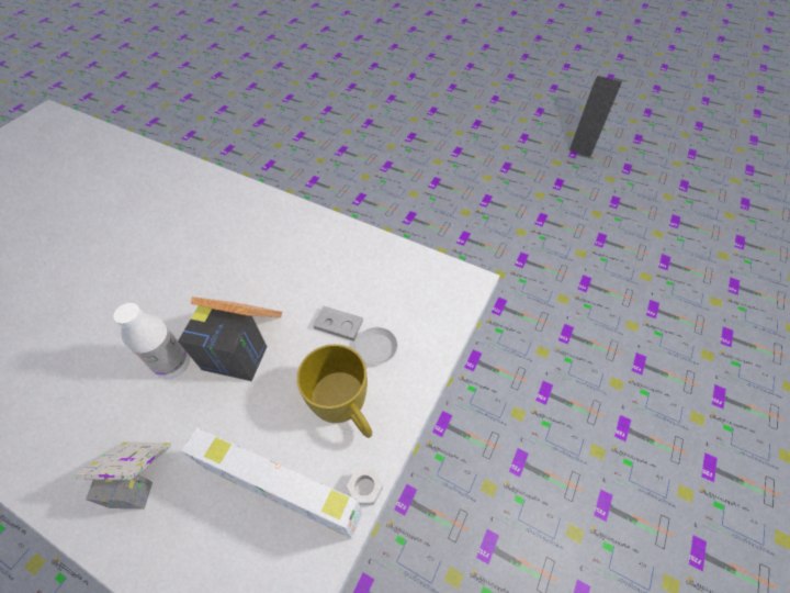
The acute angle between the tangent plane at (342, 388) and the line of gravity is 90 degrees.
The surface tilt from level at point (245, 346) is 90 degrees.
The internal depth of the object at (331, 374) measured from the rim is 7 centimetres.
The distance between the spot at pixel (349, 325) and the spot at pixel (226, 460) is 27 centimetres.
